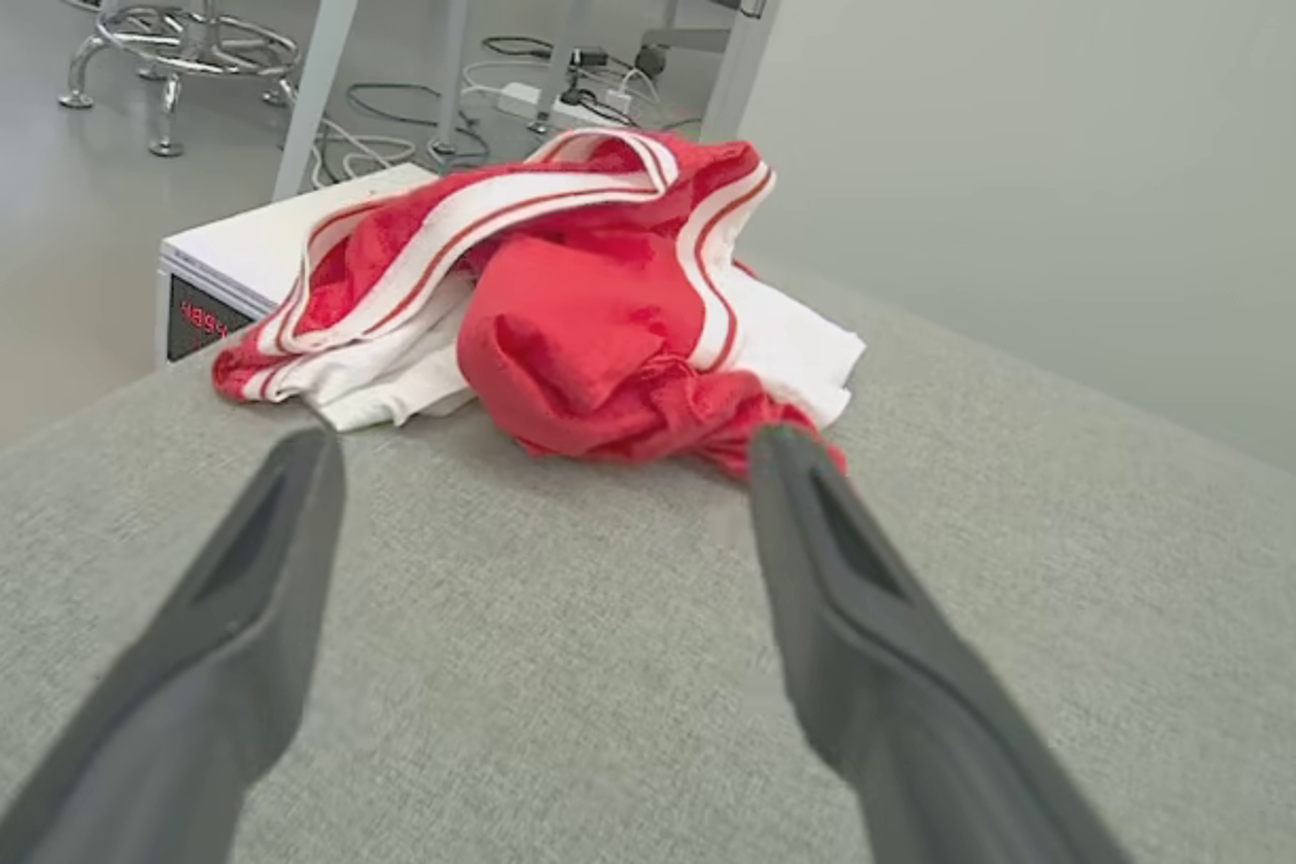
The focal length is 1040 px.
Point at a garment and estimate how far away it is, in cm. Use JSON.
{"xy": [530, 284], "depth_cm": 32.9}
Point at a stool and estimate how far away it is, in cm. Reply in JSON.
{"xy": [191, 41], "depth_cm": 145.1}
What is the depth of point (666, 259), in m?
0.386
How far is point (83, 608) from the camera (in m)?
0.280
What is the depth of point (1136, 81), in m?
0.654
